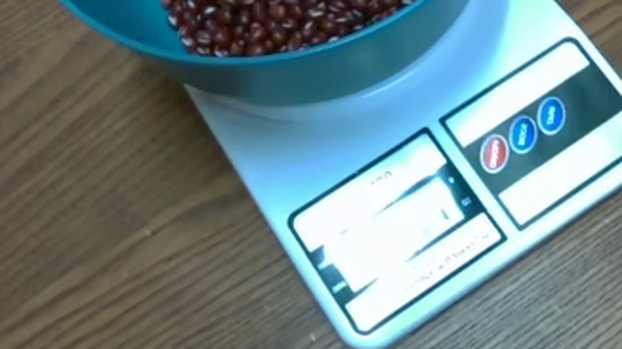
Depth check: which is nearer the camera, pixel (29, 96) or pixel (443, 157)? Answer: Pixel (443, 157)
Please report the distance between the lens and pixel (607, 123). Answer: 237 millimeters
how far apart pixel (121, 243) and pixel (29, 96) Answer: 95 millimeters
